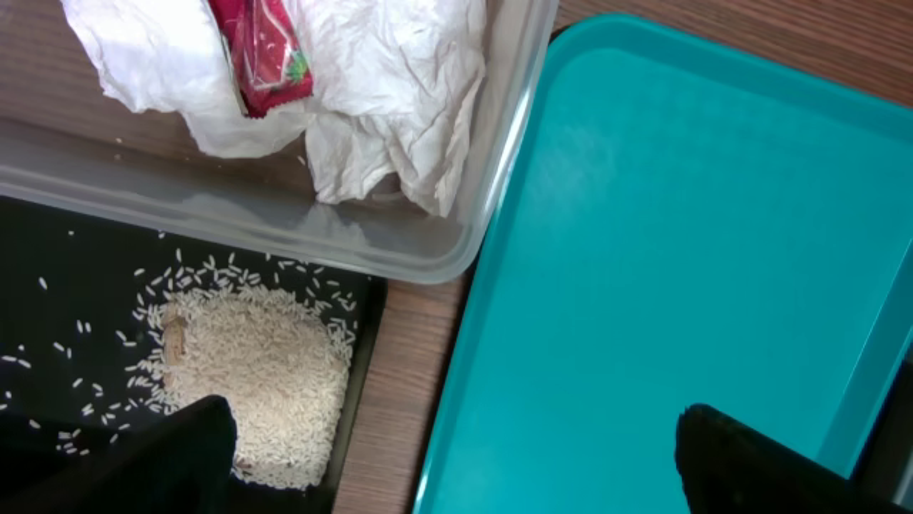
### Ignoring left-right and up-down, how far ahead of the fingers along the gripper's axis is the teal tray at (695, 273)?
19.4 cm

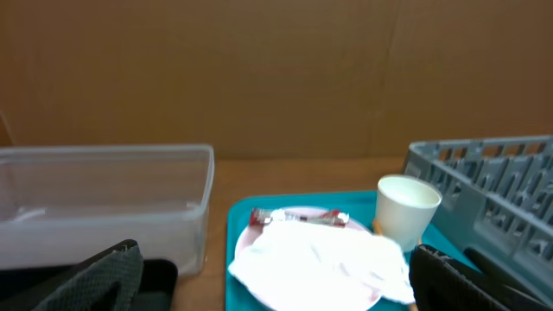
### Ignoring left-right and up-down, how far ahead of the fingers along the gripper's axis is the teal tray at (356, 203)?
33.1 cm

